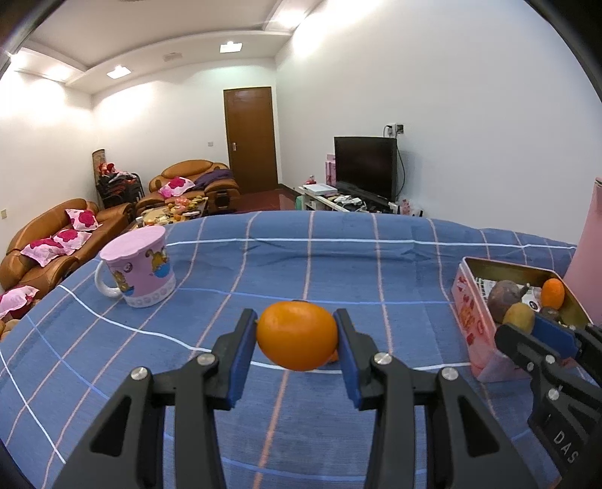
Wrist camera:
**What's farther from the viewpoint: the pink cartoon mug at (136, 258) or the orange fruit at (297, 335)?**
Farther: the pink cartoon mug

**Need depth of the blue checked cloth at (293, 432) from the camera. Measure in meters. Round it.**
Somewhere near 0.13 m.

**How wide is the orange fruit at (297, 335) where the fingers would close on it? Measure in meters. Round it.**
About 0.04 m across.

